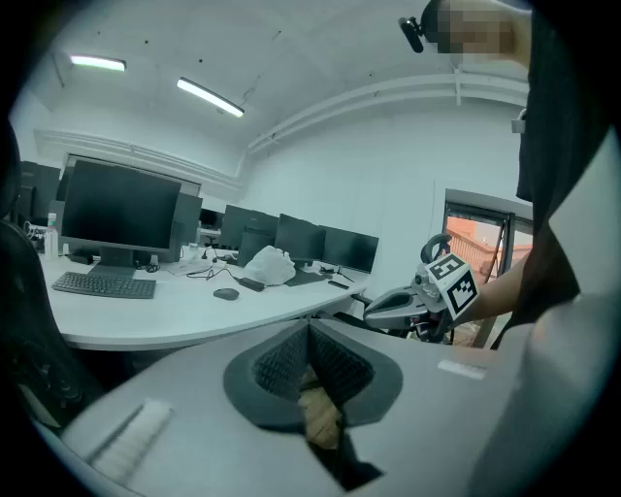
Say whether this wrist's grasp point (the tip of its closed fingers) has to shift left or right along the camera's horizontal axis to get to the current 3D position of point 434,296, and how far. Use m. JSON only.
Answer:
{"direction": "right", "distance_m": 0.192}

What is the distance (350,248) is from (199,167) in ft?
11.662

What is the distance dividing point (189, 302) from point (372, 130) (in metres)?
2.433

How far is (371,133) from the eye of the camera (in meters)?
1.561

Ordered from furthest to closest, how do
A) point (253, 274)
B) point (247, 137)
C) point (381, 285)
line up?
point (247, 137)
point (381, 285)
point (253, 274)

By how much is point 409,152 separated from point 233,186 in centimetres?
397.3

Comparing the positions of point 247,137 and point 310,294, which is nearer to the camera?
point 310,294

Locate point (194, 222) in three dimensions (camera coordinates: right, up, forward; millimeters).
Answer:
(-810, 175, 863)

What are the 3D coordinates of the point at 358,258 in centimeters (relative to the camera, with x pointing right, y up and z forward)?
(47.1, -10.8, 138.3)

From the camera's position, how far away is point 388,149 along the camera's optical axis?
140.3 cm

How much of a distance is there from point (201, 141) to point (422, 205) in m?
4.152

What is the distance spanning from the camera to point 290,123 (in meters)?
2.148

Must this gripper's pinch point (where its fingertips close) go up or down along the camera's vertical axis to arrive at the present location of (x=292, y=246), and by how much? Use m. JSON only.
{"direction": "up", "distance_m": 0.066}

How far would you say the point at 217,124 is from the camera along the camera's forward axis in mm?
2410

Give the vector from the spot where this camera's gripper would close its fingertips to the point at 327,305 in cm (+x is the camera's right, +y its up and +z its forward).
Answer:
(9.1, -27.8, 69.3)

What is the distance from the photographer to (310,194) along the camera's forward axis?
211.9 centimetres

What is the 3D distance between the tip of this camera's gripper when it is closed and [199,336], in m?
0.423

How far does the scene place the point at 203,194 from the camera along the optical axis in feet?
10.513

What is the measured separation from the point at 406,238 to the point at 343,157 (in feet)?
4.472

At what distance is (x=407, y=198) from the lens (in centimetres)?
125.7

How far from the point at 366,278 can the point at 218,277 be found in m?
1.303

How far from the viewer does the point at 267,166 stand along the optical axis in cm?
306.3

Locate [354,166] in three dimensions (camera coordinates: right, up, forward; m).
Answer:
(0.565, 1.035, 1.681)

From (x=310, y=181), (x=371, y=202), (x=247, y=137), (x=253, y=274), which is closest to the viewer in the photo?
(x=253, y=274)

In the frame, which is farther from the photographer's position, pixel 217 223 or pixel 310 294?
pixel 217 223

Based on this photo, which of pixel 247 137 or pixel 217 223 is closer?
pixel 247 137

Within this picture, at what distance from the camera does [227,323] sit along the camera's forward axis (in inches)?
15.42
